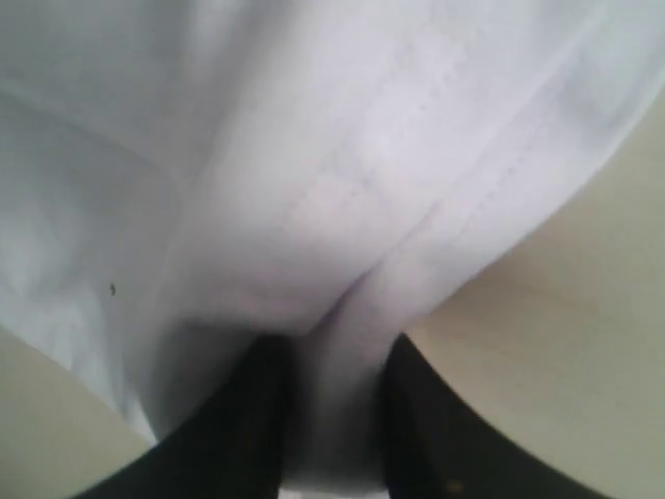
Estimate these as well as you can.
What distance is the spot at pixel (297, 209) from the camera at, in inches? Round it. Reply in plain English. The z-distance from the camera to the spot at pixel (297, 209) is 4 in.
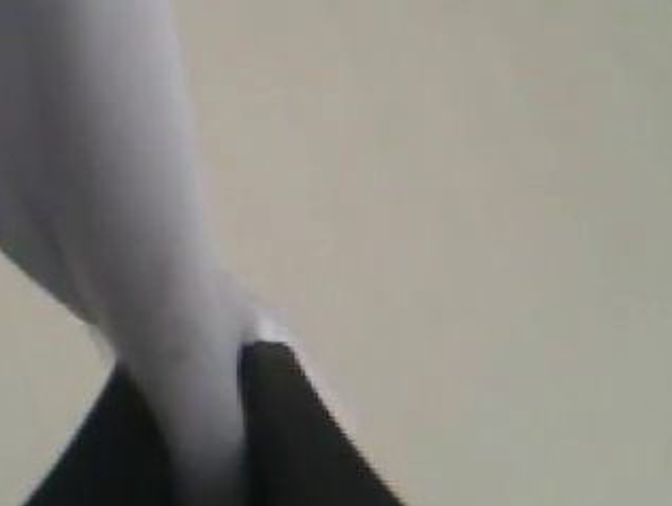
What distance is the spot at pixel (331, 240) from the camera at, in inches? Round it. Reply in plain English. The z-distance from the camera to the spot at pixel (331, 240) is 17 in.
